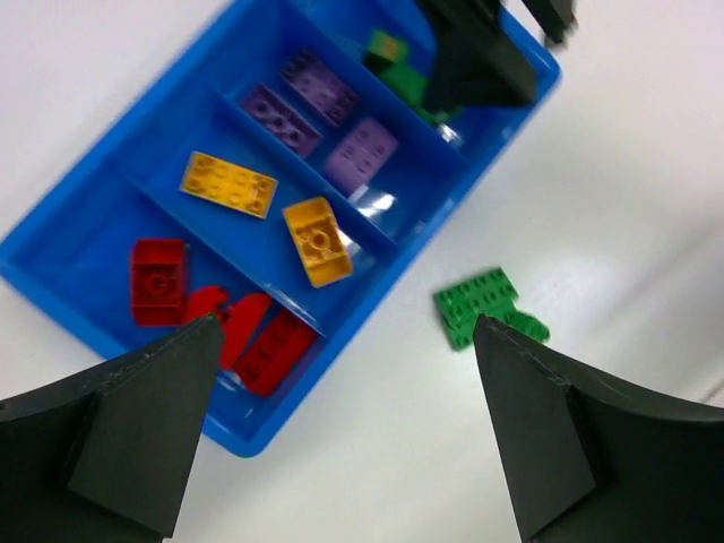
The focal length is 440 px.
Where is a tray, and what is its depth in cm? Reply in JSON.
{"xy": [66, 257], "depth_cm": 30.8}
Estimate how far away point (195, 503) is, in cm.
34.7
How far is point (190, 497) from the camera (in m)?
0.347
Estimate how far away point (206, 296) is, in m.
0.320
